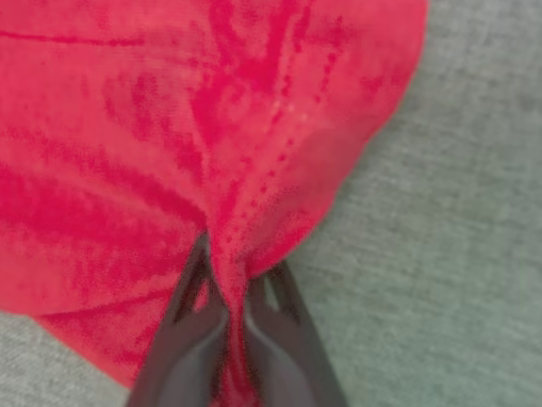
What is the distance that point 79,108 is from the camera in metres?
0.098

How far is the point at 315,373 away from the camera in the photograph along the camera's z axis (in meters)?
0.069

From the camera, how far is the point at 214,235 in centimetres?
9.3

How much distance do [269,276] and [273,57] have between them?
0.039 m

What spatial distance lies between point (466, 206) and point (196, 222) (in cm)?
5.0

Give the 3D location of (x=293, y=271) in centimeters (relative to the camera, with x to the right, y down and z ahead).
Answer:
(0.4, 1.3, 10.3)

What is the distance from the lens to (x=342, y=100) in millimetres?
92

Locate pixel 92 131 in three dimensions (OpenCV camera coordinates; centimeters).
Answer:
(-3.4, -1.4, 9.8)

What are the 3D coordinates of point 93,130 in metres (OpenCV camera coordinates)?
(-0.034, -0.014, 0.098)

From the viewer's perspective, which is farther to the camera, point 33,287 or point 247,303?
point 33,287

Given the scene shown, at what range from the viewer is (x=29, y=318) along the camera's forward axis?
0.351 ft

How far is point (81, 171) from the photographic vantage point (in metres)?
0.100

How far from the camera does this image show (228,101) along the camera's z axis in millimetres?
95

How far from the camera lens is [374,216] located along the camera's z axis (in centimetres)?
10.0

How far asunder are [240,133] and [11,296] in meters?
0.059

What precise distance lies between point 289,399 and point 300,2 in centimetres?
6.5

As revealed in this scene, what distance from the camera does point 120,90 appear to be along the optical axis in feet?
0.318

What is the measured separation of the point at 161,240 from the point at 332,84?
43 mm

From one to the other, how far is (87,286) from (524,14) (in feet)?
0.314

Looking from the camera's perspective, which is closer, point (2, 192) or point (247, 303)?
point (247, 303)
